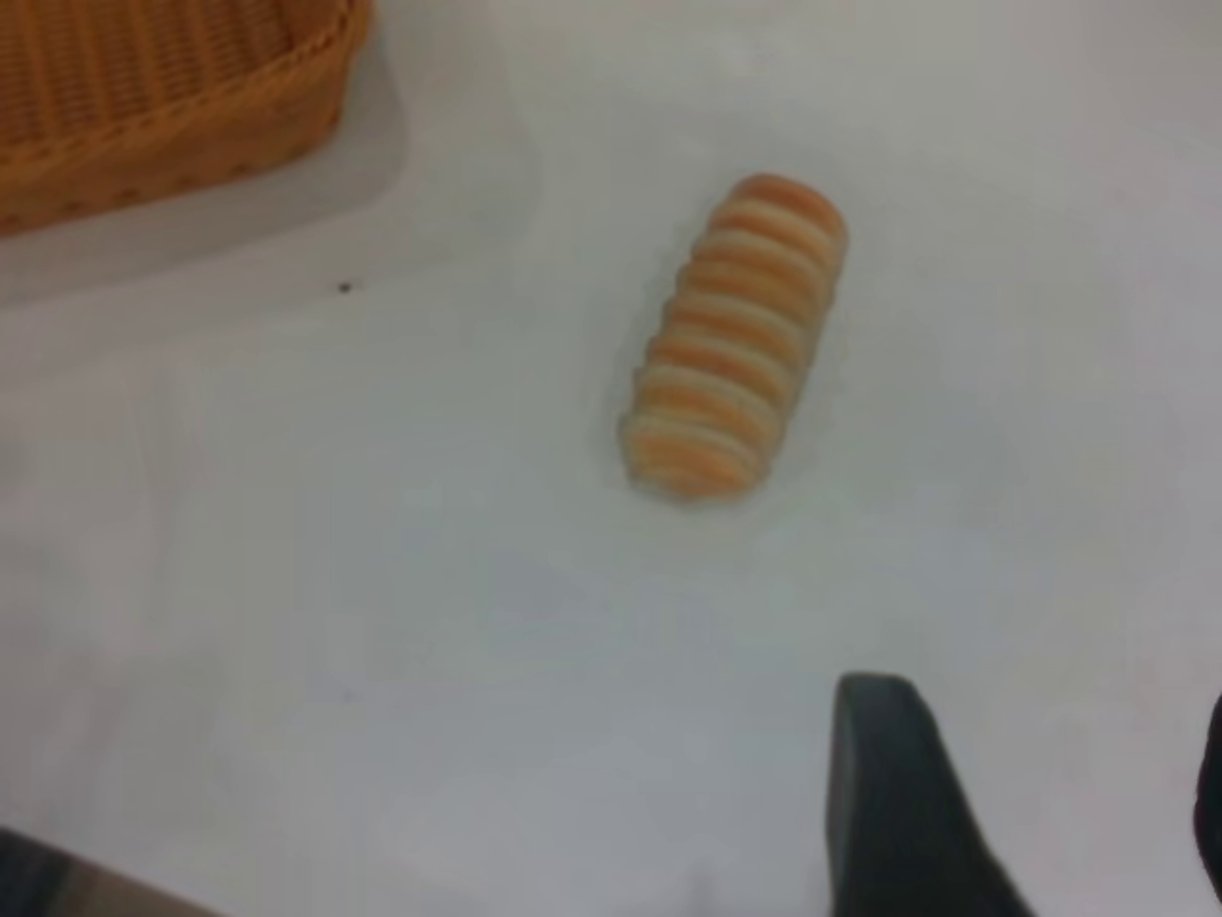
Left or right: which way does the basket near (201, 123) travel to reach the bread near (728, 362) in this shot?
Right.
From this view, does the bread near (728, 362) appear wider than 100 mm?
No.
Tell me whether the basket near (201, 123) needs to go down or up in the image to reach the bread near (728, 362).
Down.
